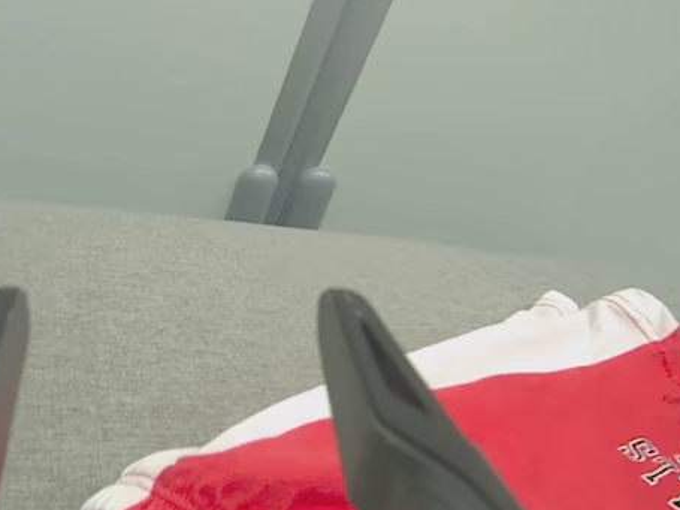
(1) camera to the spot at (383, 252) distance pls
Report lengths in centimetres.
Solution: 40.7 centimetres
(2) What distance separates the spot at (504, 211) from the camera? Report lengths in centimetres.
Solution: 84.9 centimetres
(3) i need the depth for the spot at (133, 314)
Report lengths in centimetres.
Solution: 29.2 centimetres
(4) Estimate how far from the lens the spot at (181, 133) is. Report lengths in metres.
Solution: 0.635 metres
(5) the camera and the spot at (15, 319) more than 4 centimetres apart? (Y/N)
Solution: Y
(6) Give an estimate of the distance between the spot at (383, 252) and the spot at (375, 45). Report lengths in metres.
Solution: 0.316 metres
